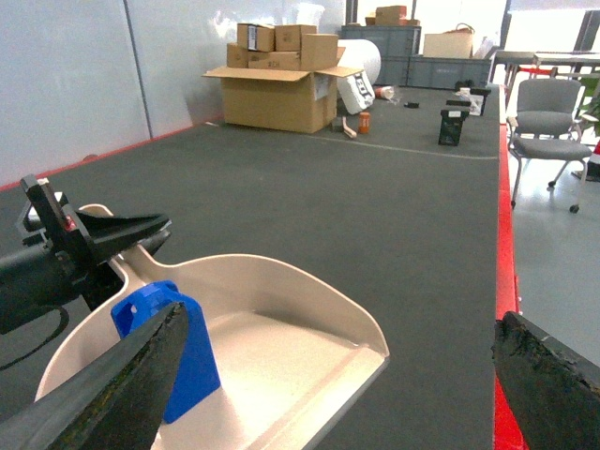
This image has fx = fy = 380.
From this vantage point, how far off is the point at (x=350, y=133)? About 150.5 cm.
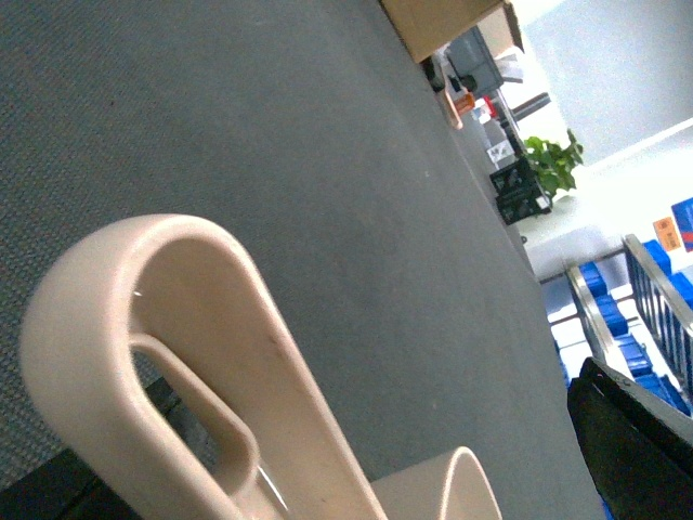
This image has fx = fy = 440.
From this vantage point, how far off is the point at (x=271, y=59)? About 35.1 cm.
